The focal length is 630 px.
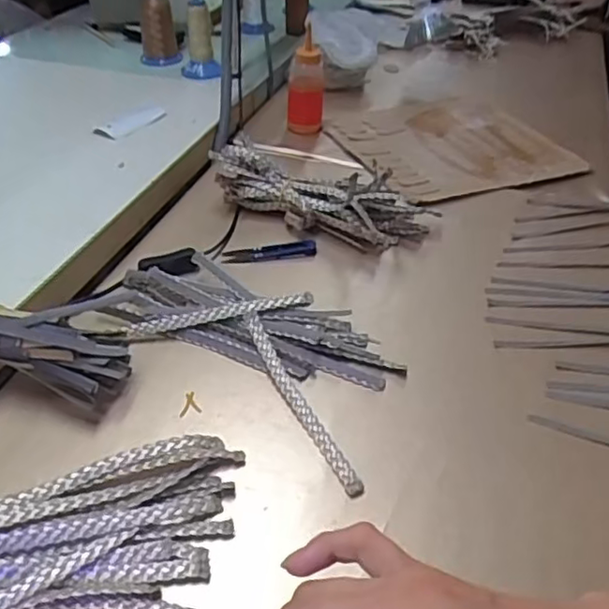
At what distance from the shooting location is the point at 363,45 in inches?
39.43

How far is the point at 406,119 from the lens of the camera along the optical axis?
95.3 centimetres

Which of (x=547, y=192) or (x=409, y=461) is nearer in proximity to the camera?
(x=409, y=461)

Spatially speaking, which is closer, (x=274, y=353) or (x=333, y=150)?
(x=274, y=353)

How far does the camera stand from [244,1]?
3.849 feet

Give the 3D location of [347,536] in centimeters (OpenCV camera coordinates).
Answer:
(1.7, 9.2, 25.0)

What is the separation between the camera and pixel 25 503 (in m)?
0.438

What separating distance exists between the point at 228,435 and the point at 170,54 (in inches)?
30.62

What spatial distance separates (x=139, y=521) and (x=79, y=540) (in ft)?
0.130

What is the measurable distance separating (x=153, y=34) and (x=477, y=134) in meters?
0.540

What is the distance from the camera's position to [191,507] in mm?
437

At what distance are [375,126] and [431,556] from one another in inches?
25.93

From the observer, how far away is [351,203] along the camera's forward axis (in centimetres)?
68.9

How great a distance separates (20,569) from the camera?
0.404m

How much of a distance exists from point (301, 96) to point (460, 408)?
53.3 cm

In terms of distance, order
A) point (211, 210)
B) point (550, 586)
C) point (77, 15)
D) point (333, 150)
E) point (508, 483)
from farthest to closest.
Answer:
point (77, 15)
point (333, 150)
point (211, 210)
point (508, 483)
point (550, 586)

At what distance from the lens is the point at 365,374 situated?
0.546m

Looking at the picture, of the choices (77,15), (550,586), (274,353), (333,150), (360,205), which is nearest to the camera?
(550,586)

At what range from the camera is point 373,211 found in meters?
0.707

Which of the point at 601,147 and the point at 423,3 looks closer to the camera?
the point at 423,3

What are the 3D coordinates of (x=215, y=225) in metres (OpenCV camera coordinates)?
(-0.108, -0.096, 0.765)

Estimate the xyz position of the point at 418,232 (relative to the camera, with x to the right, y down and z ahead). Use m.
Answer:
(0.129, -0.081, 0.716)

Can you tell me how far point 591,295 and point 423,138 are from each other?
0.376 metres
